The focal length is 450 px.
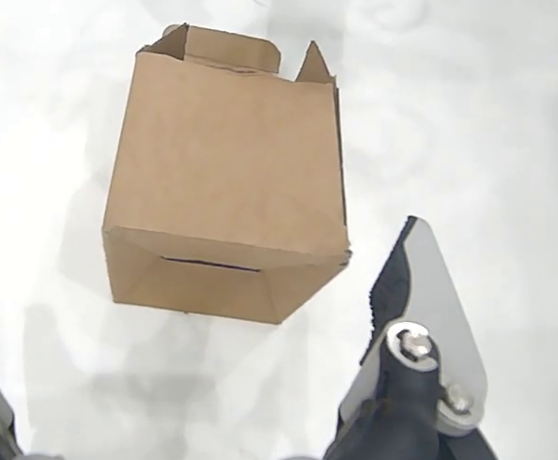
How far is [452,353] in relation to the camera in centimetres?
9.6

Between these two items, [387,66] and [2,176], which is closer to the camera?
[2,176]

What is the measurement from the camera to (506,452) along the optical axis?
0.23m

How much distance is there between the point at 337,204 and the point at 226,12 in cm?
21.7

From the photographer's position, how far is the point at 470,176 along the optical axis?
1.011 feet

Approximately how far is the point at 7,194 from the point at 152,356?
0.367 ft

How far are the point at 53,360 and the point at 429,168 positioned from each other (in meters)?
0.24

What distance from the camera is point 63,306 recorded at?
0.644ft

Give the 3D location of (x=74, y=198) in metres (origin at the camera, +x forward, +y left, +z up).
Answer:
(0.221, 0.106, 0.016)

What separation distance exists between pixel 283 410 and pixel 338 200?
103 millimetres

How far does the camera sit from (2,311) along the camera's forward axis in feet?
0.61

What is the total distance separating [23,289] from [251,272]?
4.39 inches

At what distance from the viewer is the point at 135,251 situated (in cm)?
15.5

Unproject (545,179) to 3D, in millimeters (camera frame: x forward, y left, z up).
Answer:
(326, -169, 33)

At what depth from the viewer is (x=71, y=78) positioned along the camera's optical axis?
252 millimetres

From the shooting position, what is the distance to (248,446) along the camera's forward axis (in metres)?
0.20

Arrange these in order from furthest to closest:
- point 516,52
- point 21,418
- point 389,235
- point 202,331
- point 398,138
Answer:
point 516,52
point 398,138
point 389,235
point 202,331
point 21,418

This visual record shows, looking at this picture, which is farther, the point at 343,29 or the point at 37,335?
the point at 343,29

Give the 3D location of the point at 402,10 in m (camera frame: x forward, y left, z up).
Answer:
(0.369, -0.097, 0.172)

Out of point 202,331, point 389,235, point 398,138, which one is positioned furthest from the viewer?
point 398,138

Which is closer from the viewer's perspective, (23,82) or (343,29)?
(23,82)

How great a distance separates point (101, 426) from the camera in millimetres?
182

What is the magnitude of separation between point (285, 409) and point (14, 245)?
149 millimetres
